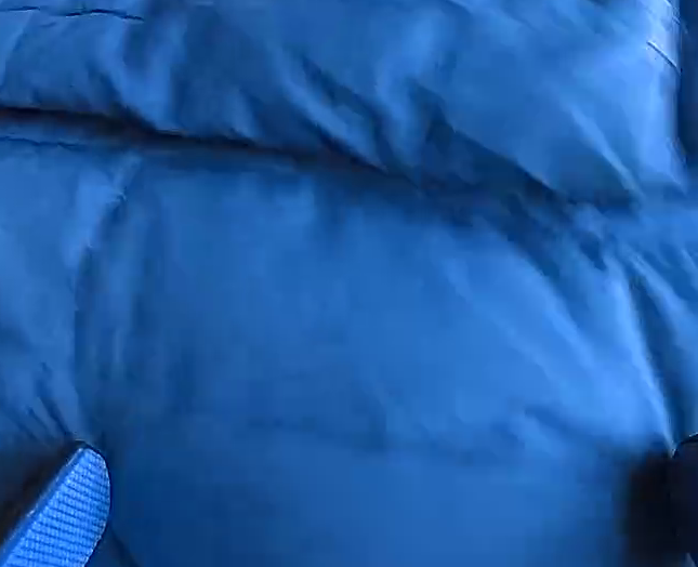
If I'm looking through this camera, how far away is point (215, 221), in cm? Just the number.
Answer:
13.4
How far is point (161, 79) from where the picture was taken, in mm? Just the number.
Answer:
131
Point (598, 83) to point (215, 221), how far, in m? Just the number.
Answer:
0.080
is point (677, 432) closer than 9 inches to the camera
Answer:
Yes
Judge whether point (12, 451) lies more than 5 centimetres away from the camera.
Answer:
Yes
